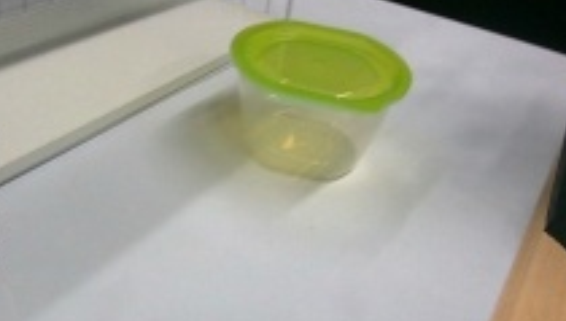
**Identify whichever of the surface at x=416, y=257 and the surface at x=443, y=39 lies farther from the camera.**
Looks like the surface at x=443, y=39.

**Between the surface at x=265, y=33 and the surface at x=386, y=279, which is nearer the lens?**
That's the surface at x=386, y=279.

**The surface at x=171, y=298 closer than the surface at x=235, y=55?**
yes

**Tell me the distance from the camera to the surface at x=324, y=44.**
I'd say 366 millimeters.

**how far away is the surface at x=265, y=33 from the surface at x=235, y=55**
Approximately 39 millimeters.

